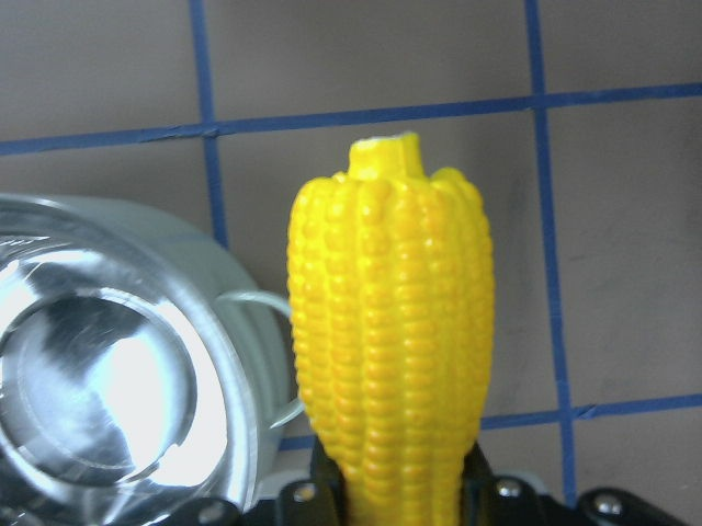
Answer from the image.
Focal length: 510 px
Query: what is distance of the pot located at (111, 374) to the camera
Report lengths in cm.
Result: 34.7 cm.
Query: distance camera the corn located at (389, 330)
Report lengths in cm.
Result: 10.7 cm.
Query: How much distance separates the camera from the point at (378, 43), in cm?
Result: 37.7 cm.
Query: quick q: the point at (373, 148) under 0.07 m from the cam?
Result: Nope.
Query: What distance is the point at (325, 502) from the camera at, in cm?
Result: 11.0 cm.
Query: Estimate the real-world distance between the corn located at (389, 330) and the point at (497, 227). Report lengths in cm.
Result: 29.7 cm.
